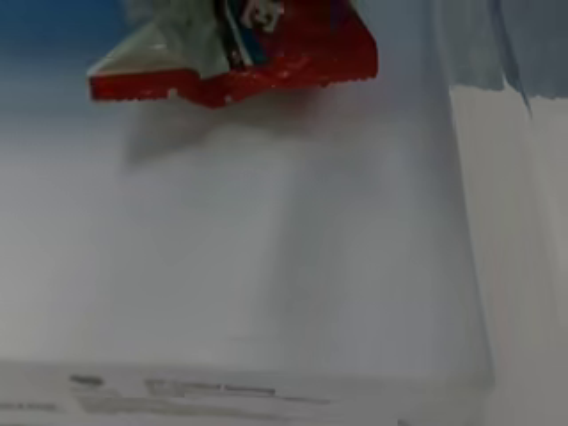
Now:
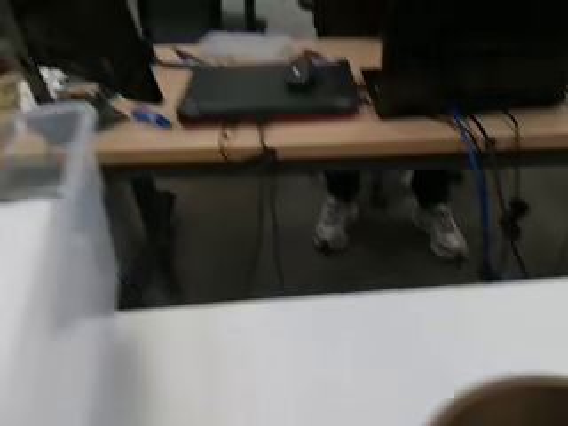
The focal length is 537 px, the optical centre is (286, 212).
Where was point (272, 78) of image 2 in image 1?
out of view
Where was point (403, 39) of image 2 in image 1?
out of view
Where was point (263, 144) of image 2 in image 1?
out of view
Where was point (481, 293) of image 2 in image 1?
out of view
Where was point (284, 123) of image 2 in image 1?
out of view
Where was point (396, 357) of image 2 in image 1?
out of view
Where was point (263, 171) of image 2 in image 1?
out of view
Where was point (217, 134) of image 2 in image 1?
out of view
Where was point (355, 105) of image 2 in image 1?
out of view
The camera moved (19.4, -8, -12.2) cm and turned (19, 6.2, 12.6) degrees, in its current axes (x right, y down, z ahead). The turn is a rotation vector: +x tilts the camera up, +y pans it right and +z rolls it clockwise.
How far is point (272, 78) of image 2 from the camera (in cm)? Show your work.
Same point in image 1: out of view, so can't triangulate
Depth by eye ≈ 115.1 cm
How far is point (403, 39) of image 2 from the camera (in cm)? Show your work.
Same point in image 1: out of view, so can't triangulate
Depth by eye ≈ 94.9 cm
